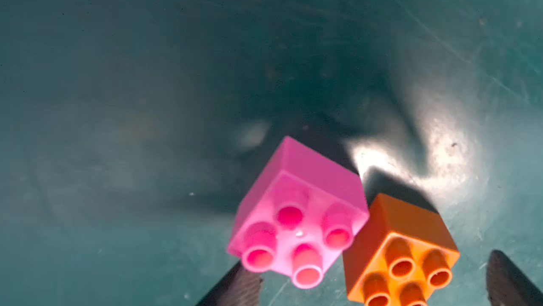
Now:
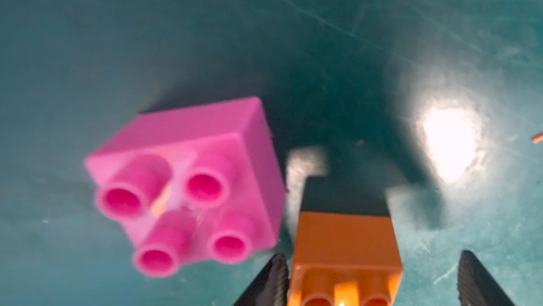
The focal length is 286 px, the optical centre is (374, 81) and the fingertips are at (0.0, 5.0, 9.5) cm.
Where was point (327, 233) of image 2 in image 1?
[404, 214]
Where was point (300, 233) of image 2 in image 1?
[384, 209]
